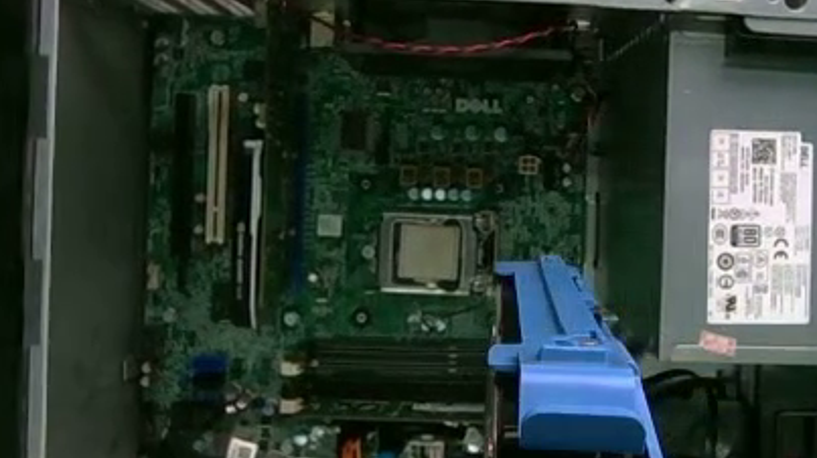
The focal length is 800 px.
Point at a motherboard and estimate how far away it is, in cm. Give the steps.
Pixel: (343, 187)
Edges: (148, 213), (586, 224)
Size in the image = sqrt((586 - 148)^2 + (224 - 213)^2) = 438 px
Physical size ≈ 24.3 cm
Distance from the camera = focal length * physical size / size in the image = 800 * 24.3 / 438 = 44.4 cm
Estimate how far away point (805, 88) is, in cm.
32.2
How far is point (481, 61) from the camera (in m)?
0.351
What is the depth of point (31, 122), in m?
0.289
